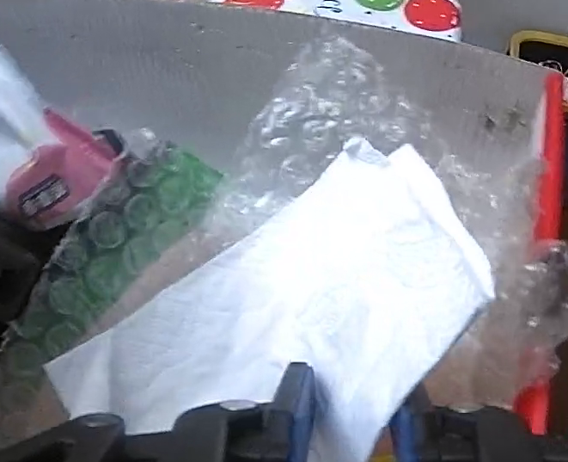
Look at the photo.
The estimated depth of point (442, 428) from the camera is 97 millimeters.
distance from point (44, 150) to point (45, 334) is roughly 58 millimeters
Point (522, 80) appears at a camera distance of 221 millimeters.
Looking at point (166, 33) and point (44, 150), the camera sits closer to point (44, 150).
